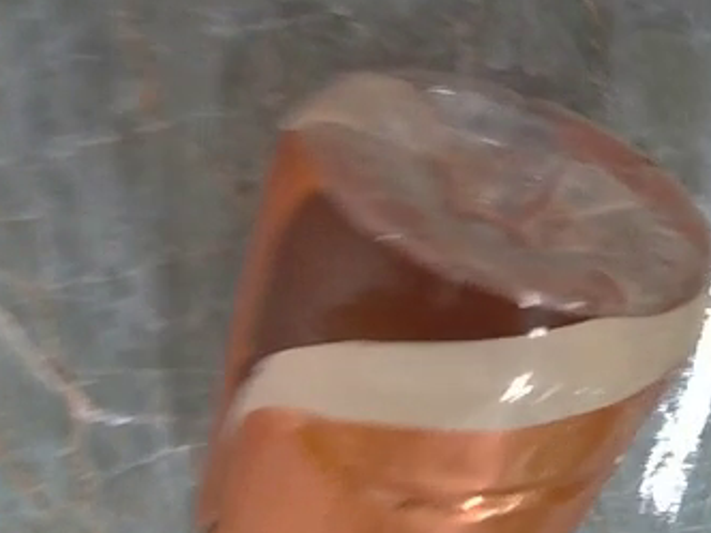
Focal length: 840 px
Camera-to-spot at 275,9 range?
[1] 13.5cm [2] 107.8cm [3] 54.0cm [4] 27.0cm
1
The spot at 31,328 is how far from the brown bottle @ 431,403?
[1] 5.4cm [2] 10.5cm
2
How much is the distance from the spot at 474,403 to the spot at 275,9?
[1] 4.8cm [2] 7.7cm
2
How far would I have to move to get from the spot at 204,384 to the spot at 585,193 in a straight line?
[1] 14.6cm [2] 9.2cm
2
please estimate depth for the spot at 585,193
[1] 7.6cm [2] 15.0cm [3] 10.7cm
3
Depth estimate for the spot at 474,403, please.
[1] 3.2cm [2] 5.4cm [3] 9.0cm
3
